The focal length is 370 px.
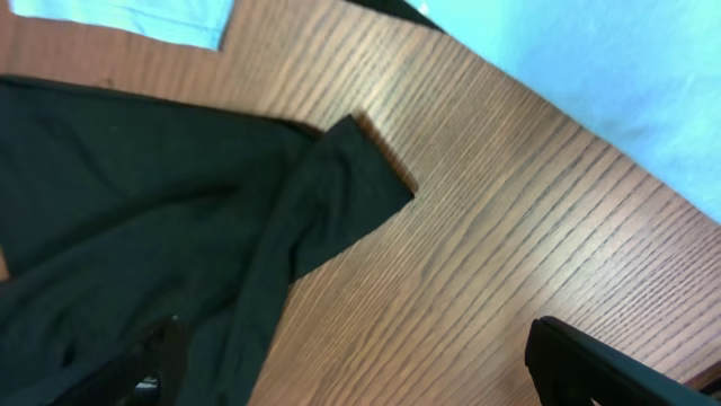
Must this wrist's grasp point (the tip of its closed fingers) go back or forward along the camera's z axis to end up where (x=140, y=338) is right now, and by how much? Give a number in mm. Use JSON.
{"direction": "back", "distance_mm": 19}

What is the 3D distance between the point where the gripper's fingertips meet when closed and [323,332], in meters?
0.23

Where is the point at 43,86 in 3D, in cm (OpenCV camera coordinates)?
(-26.2, -9.6, 30.2)

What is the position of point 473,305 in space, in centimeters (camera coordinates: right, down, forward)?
(8.7, 7.7, 27.3)

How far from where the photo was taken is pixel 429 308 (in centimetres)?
28.2

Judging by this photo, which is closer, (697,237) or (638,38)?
(638,38)

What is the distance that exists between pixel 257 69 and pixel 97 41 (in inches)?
5.35

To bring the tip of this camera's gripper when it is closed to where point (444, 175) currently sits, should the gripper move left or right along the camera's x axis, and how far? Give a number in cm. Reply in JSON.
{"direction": "right", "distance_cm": 5.9}

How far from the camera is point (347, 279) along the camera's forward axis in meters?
0.29

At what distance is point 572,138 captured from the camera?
0.22 metres

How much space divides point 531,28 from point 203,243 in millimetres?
284

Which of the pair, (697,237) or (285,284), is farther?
(285,284)

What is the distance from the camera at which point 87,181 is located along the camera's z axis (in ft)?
1.06

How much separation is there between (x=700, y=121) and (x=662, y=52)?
0.04 metres

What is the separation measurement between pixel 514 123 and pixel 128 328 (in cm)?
39.5

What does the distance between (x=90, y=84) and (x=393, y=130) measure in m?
0.25

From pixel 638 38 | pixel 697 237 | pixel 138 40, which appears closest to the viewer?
pixel 638 38

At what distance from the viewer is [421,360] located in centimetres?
29.9

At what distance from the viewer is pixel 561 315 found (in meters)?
0.26

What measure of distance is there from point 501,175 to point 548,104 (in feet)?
0.17

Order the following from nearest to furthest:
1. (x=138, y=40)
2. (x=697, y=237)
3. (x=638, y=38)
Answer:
(x=638, y=38) < (x=697, y=237) < (x=138, y=40)

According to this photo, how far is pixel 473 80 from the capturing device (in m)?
0.23

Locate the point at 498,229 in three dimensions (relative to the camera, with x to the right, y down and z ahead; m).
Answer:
(0.097, 0.019, 0.251)

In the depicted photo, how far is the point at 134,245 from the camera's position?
1.080 ft

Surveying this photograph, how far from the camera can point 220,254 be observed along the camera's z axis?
30.8 cm

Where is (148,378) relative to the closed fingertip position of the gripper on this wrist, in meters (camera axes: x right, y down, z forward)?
(-0.045, 0.004, -0.016)

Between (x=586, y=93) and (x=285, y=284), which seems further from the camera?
(x=285, y=284)
